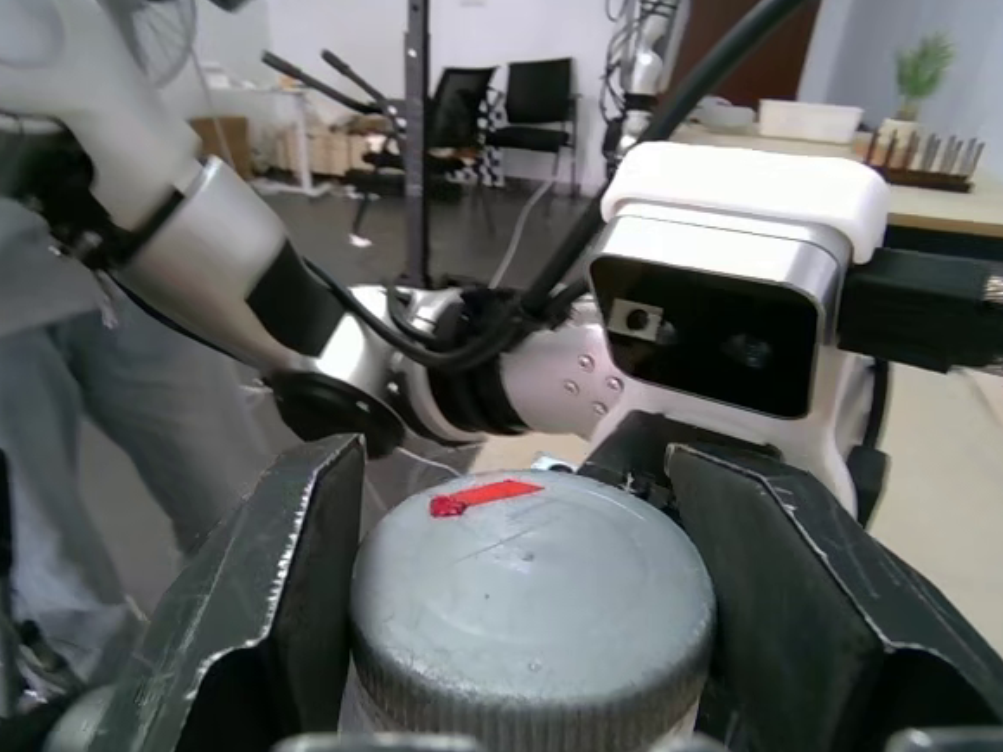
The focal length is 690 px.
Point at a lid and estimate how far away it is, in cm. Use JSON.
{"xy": [530, 616], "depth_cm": 7.7}
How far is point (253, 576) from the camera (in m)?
0.063
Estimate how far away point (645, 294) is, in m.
0.126
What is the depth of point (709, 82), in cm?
16.2
